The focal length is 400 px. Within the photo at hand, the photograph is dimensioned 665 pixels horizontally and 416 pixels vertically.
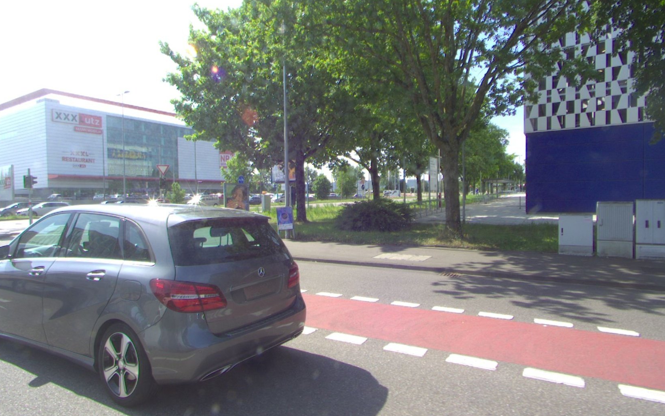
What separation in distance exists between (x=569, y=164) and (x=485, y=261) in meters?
16.9

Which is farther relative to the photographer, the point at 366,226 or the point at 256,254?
the point at 366,226

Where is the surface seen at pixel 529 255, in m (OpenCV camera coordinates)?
(5.54, 1.28, 11.36)

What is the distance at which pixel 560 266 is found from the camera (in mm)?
9768

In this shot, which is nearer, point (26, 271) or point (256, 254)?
point (256, 254)

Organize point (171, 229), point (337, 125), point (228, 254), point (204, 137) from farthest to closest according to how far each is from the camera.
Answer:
point (204, 137)
point (337, 125)
point (228, 254)
point (171, 229)

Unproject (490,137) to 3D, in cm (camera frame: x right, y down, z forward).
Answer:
(2408, -1032, 6147)

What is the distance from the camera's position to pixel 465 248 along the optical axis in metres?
12.5

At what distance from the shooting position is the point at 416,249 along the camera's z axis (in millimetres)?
12740

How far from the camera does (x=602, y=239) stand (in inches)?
423

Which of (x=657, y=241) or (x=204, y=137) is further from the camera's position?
(x=204, y=137)

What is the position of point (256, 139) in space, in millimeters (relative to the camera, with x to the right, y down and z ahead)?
(-5155, -4435, 26530)

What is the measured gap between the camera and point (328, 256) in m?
11.9

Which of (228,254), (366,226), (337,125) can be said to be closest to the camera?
(228,254)

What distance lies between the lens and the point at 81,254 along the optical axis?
370 centimetres

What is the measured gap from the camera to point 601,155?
23.0 m

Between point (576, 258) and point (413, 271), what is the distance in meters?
4.55

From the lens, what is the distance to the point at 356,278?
872 centimetres

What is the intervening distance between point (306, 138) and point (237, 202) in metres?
5.34

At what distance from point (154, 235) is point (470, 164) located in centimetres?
5315

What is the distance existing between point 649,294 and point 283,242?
7205mm

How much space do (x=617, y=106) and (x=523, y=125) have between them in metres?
8.45

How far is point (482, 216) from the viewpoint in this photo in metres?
24.7
